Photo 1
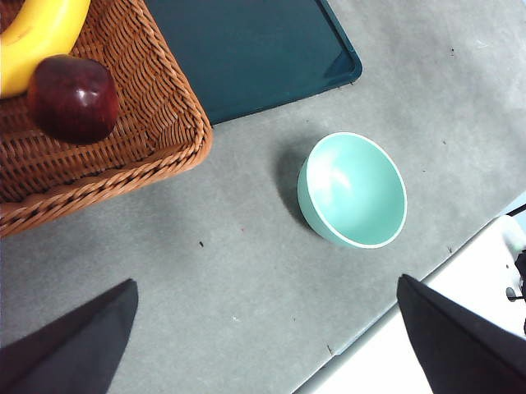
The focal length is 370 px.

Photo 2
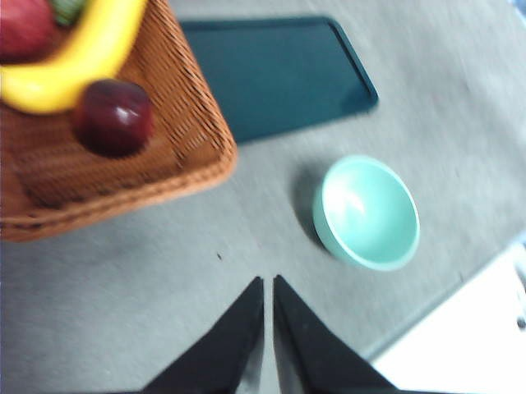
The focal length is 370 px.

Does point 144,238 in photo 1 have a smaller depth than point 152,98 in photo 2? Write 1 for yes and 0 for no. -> 1
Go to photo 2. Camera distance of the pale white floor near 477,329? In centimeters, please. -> about 45.7 centimeters
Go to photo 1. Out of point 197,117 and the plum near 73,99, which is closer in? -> the plum near 73,99
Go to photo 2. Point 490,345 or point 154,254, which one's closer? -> point 154,254
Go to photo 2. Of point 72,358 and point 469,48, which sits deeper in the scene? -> point 469,48
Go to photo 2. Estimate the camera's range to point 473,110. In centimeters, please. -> about 63.2 centimeters
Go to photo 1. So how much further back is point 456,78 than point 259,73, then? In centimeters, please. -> about 18.1 centimeters
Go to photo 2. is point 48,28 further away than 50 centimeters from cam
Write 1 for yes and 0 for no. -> 0
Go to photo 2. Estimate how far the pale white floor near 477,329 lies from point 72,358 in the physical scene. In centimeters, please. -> about 43.9 centimeters
